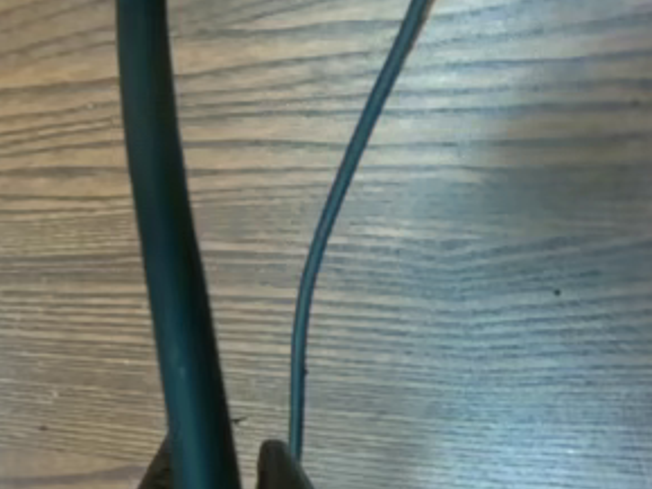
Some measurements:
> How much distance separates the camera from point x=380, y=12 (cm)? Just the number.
20.9
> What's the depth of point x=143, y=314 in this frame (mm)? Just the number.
270
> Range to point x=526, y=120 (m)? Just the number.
0.207
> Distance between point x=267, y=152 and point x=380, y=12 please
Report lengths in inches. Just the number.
2.2
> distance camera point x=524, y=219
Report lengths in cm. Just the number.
21.6
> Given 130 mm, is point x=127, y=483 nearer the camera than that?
No.
